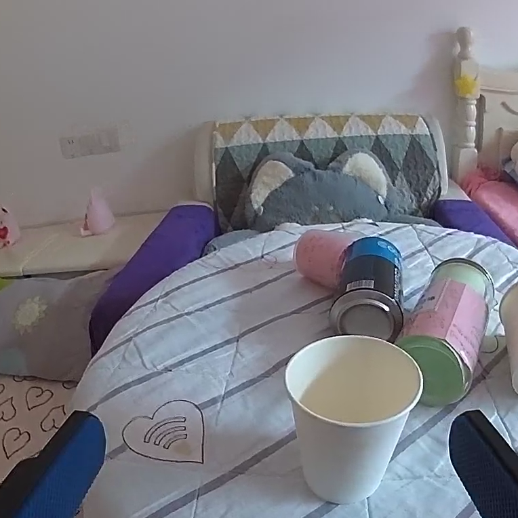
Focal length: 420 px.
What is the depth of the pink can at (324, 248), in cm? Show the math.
Actual size ≈ 5.8 cm
Edge pixels: (310, 279), (333, 231)
Size in the image = √((333 − 310)² + (279 − 231)²) = 53 px
Depth = focal length × actual size / size in the image = 420 × 5.8 / 53 = 46.0 cm
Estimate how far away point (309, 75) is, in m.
1.194
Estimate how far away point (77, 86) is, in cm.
123.7
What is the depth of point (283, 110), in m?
1.261
